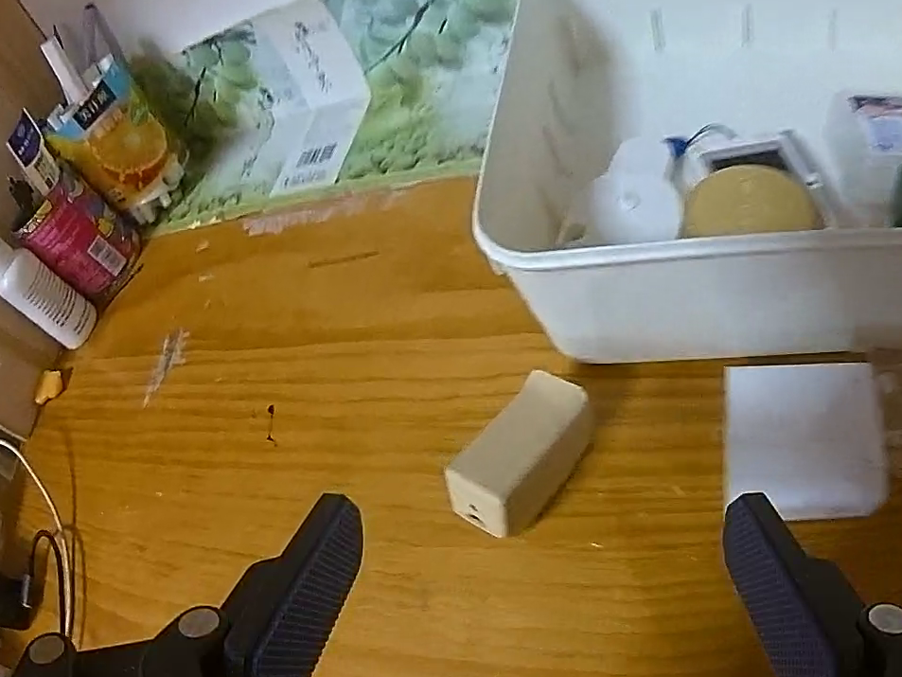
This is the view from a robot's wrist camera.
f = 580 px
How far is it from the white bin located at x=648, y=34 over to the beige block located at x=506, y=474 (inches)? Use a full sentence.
The Euclidean distance from the white bin located at x=648, y=34 to the beige block located at x=506, y=474 measures 11.9 in.

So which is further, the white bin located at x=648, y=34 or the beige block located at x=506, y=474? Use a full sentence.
Out of the white bin located at x=648, y=34 and the beige block located at x=506, y=474, the one further from the camera is the white bin.

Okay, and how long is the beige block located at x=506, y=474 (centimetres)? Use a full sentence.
The estimated length of the beige block located at x=506, y=474 is 6.3 cm.

